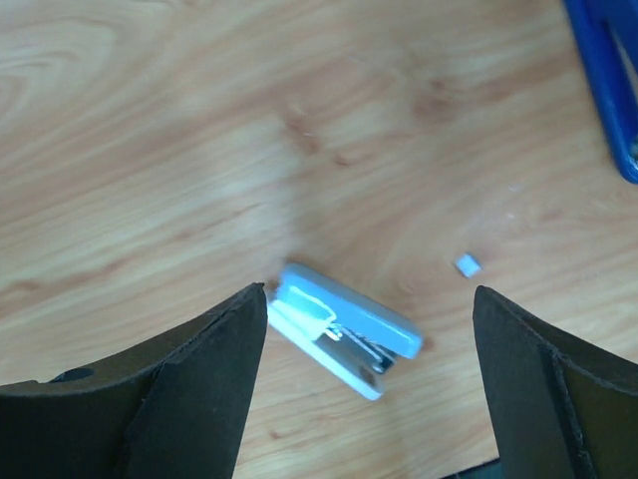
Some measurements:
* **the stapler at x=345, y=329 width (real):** 2 in
